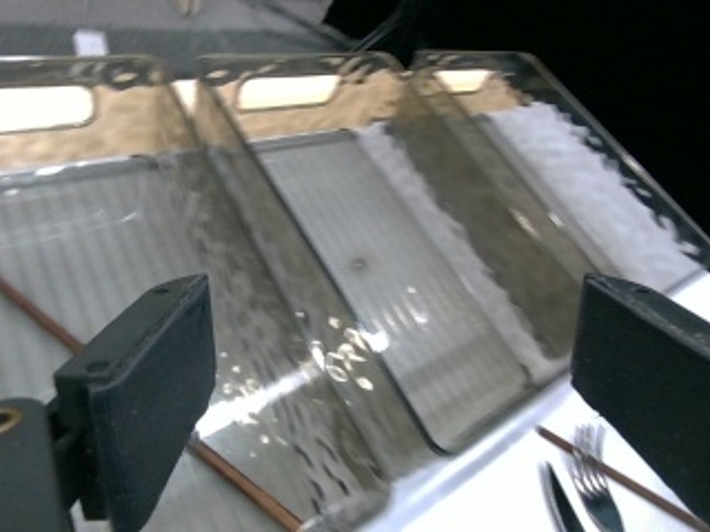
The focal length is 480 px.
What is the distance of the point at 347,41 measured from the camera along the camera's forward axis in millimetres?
1623

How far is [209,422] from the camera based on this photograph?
241mm

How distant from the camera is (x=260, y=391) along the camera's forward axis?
259mm

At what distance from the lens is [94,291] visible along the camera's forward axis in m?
0.260

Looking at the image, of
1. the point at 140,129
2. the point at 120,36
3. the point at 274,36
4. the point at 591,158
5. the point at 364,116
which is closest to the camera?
the point at 140,129

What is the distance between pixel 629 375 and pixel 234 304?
0.706 ft

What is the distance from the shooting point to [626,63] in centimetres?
98.9

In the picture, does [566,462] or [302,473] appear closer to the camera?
[302,473]

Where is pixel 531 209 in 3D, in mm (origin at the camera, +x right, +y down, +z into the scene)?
(123, -40, 335)

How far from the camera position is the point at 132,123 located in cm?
29.7

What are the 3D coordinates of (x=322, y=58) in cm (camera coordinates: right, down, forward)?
(-2.2, -14.4, 33.4)

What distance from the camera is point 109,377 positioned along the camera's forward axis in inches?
2.48

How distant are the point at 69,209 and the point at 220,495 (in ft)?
0.607

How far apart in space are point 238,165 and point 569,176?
33.7cm

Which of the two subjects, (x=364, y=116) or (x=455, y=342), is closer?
(x=455, y=342)

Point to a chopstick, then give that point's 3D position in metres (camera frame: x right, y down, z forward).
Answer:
(16, 298), at (-0.170, 0.016, 0.240)

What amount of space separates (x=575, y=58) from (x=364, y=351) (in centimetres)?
110.7

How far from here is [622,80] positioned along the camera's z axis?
1.004 m
